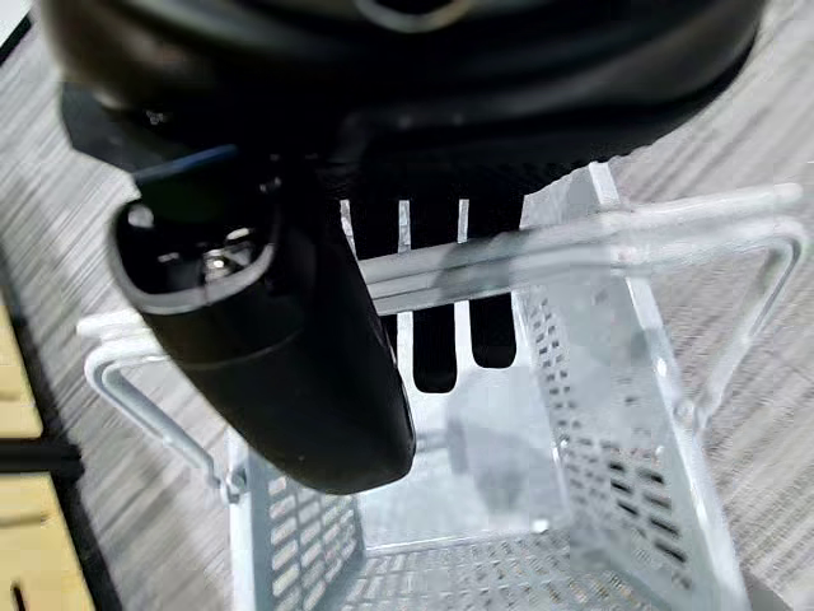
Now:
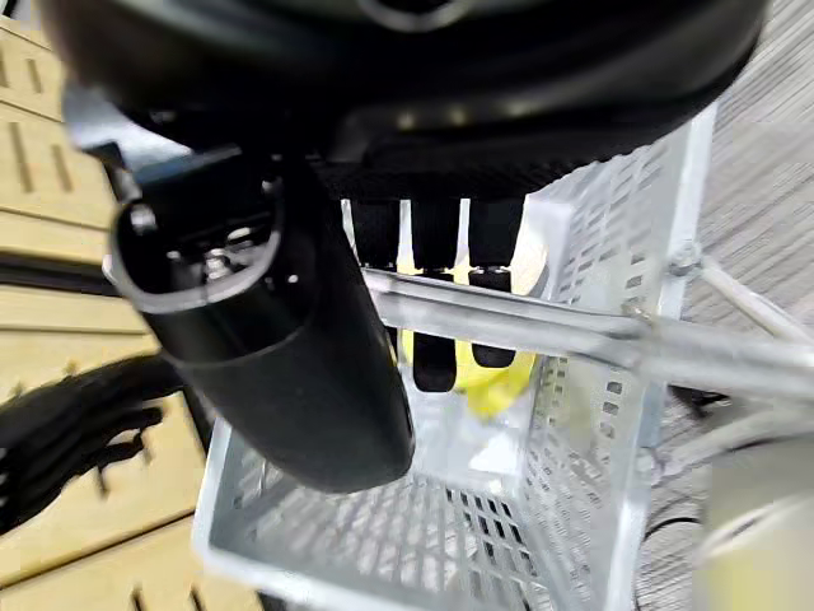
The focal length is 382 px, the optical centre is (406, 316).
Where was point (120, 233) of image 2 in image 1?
on the gripper
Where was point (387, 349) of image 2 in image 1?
on the gripper
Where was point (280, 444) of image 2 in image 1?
on the gripper
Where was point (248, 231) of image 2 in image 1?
on the gripper
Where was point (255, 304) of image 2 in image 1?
on the gripper
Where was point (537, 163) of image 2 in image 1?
on the gripper
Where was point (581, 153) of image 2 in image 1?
on the gripper
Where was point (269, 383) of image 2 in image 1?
on the gripper
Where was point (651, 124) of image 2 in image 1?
on the gripper
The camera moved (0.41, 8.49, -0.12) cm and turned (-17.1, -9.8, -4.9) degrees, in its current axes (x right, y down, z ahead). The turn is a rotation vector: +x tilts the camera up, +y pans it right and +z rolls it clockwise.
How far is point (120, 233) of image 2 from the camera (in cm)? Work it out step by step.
Same point in image 1: it moves with the camera, so can't triangulate
Depth ≈ 5.4 cm
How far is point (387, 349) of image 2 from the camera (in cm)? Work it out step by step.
Same point in image 1: it moves with the camera, so can't triangulate
Depth ≈ 8.1 cm
